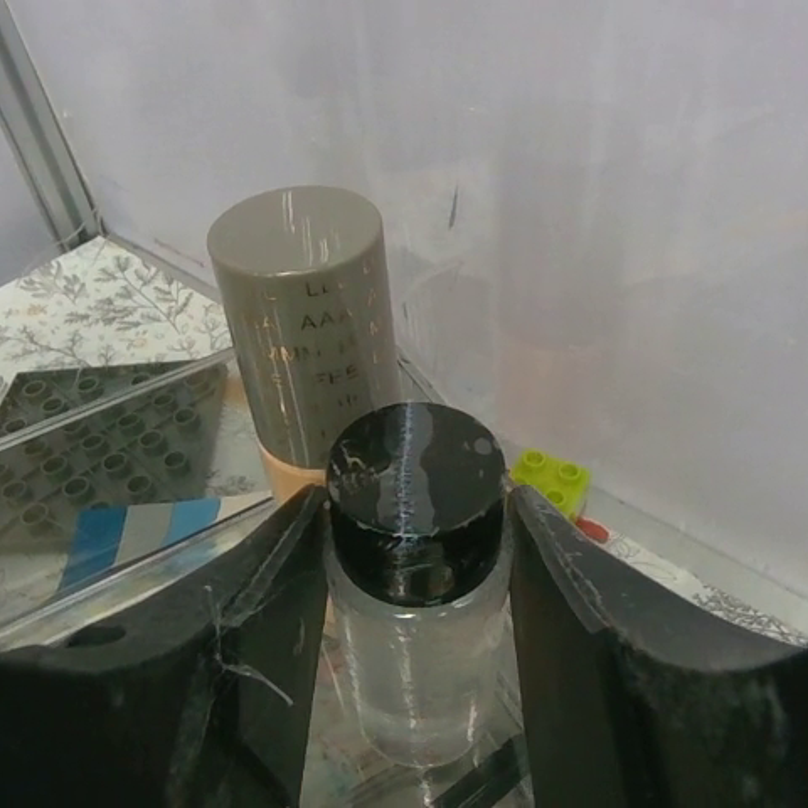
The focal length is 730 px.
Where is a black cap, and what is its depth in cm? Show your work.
Position in the image: (416, 455)
Opposite edges: (415, 403), (415, 605)
Size in pixels = 605 - 403 = 202 px
Actual size ≈ 3.4 cm
Distance from the camera = focal length · actual size / size in pixels = 730 · 3.4 / 202 = 12.3 cm
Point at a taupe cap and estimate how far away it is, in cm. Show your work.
Position in the image: (297, 239)
Opposite edges: (235, 345), (390, 304)
Size in pixels = √((390 - 235)² + (345 - 304)²) = 160 px
Actual size ≈ 2.9 cm
Distance from the camera = focal length · actual size / size in pixels = 730 · 2.9 / 160 = 13.2 cm
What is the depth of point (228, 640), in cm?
7.4
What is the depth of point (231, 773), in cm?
7.1
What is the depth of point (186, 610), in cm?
8.3
